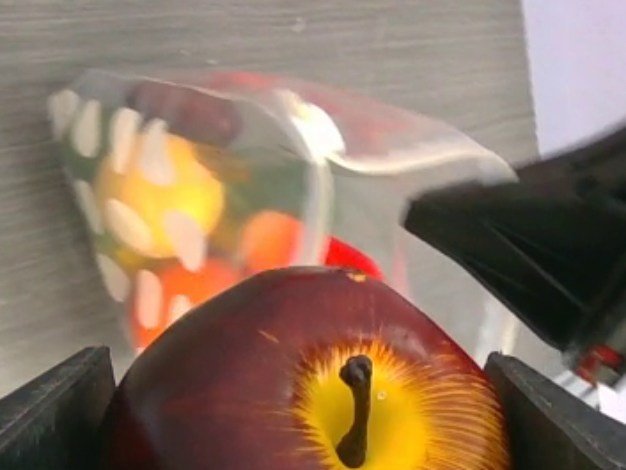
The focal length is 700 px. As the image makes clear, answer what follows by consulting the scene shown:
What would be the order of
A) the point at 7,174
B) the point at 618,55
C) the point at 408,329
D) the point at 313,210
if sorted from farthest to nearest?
the point at 618,55, the point at 7,174, the point at 313,210, the point at 408,329

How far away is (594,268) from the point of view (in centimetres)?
23.1

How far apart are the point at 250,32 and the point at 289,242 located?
0.317 m

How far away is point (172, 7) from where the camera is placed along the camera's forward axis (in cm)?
46.0

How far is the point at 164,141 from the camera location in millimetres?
276

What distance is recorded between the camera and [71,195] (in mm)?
408

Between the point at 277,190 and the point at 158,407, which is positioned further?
the point at 277,190

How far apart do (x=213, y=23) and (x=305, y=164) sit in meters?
0.309

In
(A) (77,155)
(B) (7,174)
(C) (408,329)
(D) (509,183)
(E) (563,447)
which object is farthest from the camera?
(B) (7,174)

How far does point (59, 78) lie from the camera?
0.406 m

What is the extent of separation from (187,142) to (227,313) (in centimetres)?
15.9

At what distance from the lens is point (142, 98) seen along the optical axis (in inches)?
11.61

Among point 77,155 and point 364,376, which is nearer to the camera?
point 364,376

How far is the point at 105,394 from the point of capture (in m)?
0.126

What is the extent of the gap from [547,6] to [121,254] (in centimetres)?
62.1

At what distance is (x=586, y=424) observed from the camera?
9.9 cm

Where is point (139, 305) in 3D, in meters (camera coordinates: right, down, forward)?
(-0.084, 0.035, 0.335)

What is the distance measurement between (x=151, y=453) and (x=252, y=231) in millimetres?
150

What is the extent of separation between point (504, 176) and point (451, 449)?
0.534ft

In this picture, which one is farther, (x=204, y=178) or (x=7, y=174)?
(x=7, y=174)

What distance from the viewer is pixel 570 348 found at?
9.69 inches

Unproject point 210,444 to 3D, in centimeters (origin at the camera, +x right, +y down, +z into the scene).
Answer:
(-1.4, 2.9, 9.5)

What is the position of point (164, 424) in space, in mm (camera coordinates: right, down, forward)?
(-22, 28, 99)
